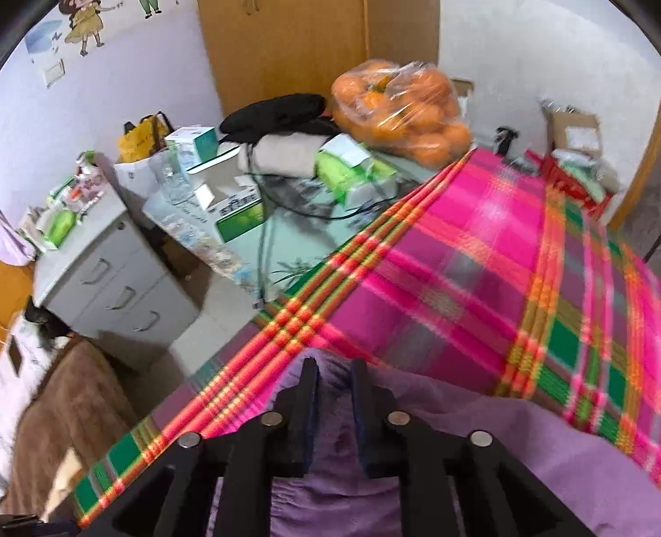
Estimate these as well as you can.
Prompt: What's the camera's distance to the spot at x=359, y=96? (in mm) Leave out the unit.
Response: 477

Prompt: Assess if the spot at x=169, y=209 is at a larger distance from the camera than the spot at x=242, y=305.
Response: no

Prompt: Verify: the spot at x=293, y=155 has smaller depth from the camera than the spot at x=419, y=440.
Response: no

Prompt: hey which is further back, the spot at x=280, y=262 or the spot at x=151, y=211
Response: spot at x=151, y=211

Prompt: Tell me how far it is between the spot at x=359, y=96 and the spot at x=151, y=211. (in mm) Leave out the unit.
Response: 518

